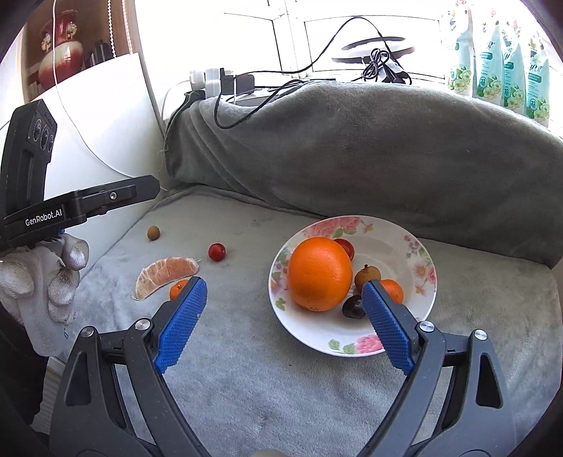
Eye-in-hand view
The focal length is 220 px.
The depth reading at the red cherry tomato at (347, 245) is 0.240 metres.
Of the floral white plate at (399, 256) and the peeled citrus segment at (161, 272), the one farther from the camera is the peeled citrus segment.
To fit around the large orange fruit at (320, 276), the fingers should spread 0.061 metres.
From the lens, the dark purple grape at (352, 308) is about 0.186 metres away.
